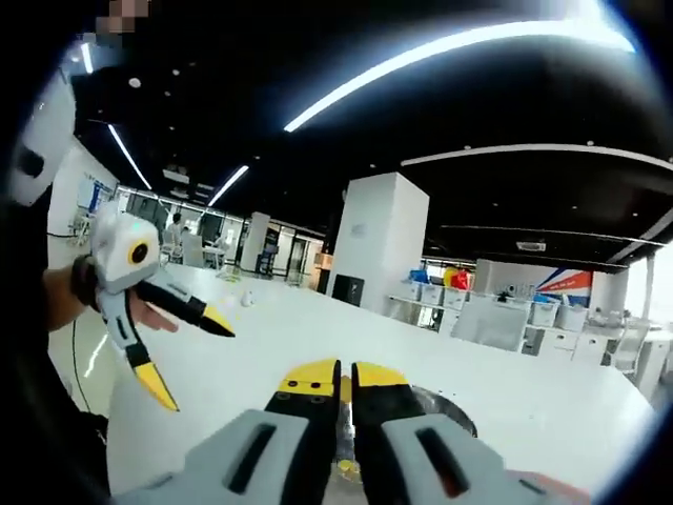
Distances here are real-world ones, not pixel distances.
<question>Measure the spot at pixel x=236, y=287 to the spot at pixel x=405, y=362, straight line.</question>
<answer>98.3 cm</answer>
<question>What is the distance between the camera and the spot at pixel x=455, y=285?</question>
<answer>219.3 cm</answer>
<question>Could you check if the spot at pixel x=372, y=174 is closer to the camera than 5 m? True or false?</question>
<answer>true</answer>
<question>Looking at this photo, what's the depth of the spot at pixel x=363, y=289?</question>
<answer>305.2 cm</answer>
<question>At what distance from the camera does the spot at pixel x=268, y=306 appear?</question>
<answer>92.0 cm</answer>
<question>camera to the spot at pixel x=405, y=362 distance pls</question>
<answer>56.9 cm</answer>
